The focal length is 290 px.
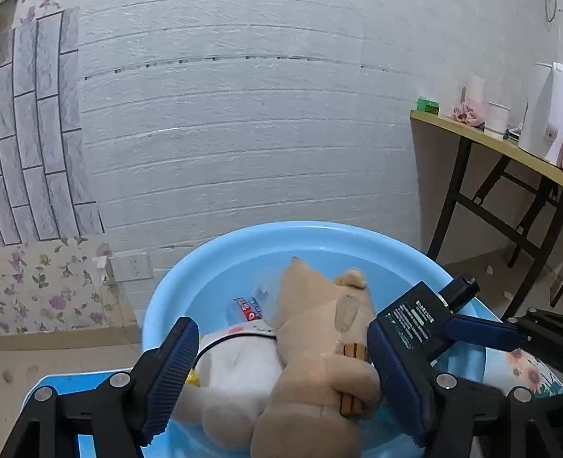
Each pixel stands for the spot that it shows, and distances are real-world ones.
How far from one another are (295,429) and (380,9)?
863mm

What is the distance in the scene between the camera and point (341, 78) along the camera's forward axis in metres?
0.658

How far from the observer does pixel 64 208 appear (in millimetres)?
592

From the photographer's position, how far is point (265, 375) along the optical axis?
130mm

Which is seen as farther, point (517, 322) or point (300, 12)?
point (300, 12)

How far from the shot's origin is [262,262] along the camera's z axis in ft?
0.957

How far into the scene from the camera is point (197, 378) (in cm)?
14.1

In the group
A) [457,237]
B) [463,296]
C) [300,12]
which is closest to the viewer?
[463,296]

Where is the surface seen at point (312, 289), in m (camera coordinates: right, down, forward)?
(0.016, 0.030, 0.141)

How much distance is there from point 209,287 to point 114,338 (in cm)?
81.2

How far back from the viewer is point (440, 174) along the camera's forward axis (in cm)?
90.8

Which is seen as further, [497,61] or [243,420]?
[497,61]

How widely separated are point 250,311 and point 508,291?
4.949ft

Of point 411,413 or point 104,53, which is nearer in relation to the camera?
point 411,413

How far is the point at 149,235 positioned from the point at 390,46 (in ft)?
2.731

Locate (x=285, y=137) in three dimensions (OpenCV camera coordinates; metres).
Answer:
(0.010, -0.229, 0.699)

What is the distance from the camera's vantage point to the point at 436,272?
0.236 metres

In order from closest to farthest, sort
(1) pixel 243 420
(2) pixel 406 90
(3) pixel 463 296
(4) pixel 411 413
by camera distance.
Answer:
1. (4) pixel 411 413
2. (1) pixel 243 420
3. (3) pixel 463 296
4. (2) pixel 406 90

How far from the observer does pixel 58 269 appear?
25.80 inches

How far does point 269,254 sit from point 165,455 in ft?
0.712

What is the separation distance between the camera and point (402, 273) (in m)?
0.266

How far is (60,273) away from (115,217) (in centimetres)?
27.4

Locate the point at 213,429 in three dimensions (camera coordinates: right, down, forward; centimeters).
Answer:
(-2.9, 8.3, 9.8)
